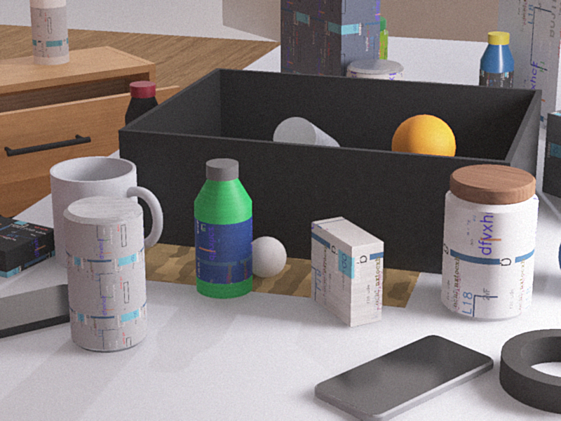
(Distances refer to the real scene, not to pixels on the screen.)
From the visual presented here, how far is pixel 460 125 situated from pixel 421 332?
0.436 meters

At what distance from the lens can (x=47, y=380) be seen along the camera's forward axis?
3.295 feet

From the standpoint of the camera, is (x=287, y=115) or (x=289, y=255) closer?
(x=289, y=255)

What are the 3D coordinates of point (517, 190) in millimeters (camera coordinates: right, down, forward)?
(206, -17, 1071)

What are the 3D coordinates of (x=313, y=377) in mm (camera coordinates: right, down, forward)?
(27, 136, 1009)

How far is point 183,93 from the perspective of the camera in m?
1.418

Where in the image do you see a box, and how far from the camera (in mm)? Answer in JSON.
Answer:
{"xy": [346, 271], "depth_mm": 1086}

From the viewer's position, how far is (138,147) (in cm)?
126.7

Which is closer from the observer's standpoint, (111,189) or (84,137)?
(111,189)

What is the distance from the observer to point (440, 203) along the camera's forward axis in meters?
1.190

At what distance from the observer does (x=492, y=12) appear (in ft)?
16.034

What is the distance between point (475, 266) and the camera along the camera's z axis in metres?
1.091

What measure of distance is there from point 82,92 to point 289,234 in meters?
1.261

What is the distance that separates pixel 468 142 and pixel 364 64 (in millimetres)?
208

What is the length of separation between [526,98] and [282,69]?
1.480 feet

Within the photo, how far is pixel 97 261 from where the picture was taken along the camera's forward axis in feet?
3.347

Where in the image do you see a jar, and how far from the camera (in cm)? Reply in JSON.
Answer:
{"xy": [489, 242], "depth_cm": 108.0}

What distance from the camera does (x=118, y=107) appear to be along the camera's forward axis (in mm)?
2238

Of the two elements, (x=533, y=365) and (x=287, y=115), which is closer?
(x=533, y=365)
